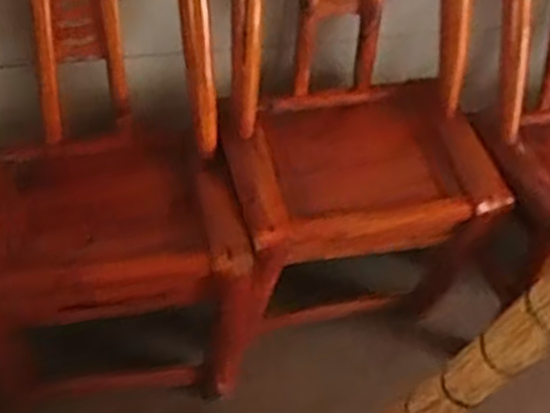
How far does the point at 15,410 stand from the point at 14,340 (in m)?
0.136

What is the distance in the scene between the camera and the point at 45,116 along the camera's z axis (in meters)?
1.331

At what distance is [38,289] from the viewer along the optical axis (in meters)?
1.036

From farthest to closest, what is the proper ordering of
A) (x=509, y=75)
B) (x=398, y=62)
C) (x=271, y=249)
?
(x=398, y=62)
(x=509, y=75)
(x=271, y=249)

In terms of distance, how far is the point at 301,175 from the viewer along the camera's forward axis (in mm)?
1188

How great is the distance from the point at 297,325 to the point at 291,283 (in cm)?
15.9

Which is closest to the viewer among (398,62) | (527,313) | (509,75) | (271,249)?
(527,313)

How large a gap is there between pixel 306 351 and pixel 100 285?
0.462 m

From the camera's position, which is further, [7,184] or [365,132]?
[365,132]

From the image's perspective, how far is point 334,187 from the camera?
1.190 meters

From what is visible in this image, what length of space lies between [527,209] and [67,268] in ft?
2.485

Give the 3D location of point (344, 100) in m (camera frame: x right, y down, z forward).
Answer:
(0.115, -0.178, 1.309)

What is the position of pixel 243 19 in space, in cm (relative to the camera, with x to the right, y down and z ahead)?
(-4.5, -26.5, 109.7)

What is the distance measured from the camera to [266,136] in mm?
1207

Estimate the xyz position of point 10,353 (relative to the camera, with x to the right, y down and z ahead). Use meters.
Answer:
(-0.464, 0.258, 1.354)

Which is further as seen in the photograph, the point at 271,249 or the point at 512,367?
the point at 271,249

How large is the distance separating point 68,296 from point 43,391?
278 mm

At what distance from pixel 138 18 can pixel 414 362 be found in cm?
76.7

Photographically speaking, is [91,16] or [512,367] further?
[91,16]

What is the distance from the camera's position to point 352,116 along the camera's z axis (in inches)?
51.09

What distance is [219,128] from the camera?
3.842ft

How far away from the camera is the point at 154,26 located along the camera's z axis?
127.5 cm

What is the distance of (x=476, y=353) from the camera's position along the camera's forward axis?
652 mm
